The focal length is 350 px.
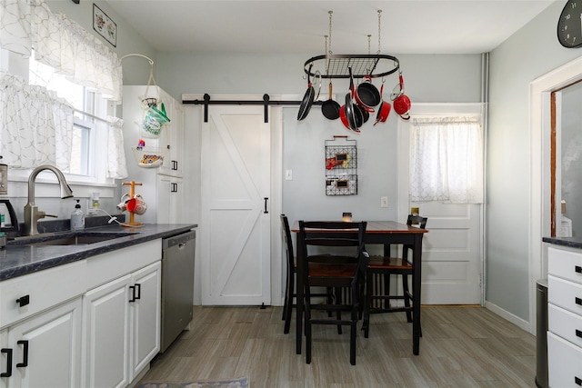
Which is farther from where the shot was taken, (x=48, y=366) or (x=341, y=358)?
(x=341, y=358)

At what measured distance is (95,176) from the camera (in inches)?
108

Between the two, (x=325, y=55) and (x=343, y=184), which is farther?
(x=343, y=184)

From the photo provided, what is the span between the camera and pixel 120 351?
1793 mm

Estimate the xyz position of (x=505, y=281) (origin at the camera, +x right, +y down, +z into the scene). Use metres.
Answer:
(2.07, 0.84, 3.38)

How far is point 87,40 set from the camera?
2.41 meters

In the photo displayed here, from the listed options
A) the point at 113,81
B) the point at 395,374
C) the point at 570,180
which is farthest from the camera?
the point at 570,180

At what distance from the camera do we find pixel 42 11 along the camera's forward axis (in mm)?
1966

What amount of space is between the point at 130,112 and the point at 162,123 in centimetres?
55

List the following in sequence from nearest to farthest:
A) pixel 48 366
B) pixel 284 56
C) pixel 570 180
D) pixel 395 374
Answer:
pixel 48 366
pixel 395 374
pixel 570 180
pixel 284 56

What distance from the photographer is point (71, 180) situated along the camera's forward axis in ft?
7.94

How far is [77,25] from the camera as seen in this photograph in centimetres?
233

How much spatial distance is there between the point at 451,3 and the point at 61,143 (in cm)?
301

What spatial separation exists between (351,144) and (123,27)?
2.41 m

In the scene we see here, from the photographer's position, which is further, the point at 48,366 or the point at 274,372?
the point at 274,372

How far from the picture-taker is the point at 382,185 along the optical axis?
3.76 metres

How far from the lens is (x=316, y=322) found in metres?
2.46

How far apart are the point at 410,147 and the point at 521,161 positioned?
1.02 metres

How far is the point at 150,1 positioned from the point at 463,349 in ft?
11.9

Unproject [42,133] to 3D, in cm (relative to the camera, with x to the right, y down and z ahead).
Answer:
(-141, -34, 198)

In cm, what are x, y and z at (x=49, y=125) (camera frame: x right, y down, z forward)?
(-141, -40, 204)

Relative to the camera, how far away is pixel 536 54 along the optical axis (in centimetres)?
297

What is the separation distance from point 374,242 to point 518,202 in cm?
159
